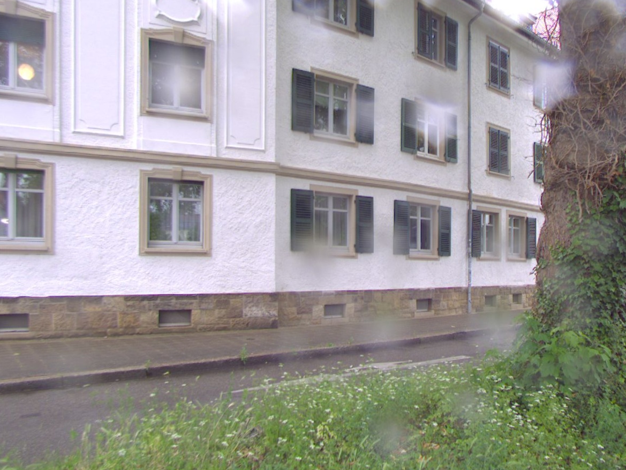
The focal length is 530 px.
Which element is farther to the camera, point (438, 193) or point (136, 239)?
point (438, 193)

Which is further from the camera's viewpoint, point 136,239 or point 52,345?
point 136,239

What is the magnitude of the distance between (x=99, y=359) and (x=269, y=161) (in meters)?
5.85

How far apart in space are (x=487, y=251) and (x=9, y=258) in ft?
45.6

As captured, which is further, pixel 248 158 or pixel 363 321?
pixel 363 321

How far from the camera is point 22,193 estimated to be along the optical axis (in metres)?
12.0

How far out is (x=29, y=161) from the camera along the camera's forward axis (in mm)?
11571

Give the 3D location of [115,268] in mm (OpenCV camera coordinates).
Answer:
(-4192, 710, 11974)

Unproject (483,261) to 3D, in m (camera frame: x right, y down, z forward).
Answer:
(5.90, 0.85, 17.80)

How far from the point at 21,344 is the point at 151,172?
4.19 meters

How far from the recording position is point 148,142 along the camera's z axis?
12230mm

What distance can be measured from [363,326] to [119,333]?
5531 millimetres

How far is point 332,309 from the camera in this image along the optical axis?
46.5 ft

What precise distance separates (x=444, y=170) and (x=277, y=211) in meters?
6.18

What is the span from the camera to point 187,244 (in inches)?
496

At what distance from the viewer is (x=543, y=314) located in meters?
4.68

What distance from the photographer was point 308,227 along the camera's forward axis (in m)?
13.7

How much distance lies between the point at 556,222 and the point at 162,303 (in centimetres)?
934

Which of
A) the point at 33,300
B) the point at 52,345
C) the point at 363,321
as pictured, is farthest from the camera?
the point at 363,321

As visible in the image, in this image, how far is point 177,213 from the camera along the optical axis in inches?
495

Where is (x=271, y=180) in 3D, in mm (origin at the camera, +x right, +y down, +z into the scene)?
(-963, -1253, 13066)

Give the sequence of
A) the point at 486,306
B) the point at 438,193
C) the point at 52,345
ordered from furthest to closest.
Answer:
the point at 486,306 → the point at 438,193 → the point at 52,345

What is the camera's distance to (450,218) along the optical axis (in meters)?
16.7
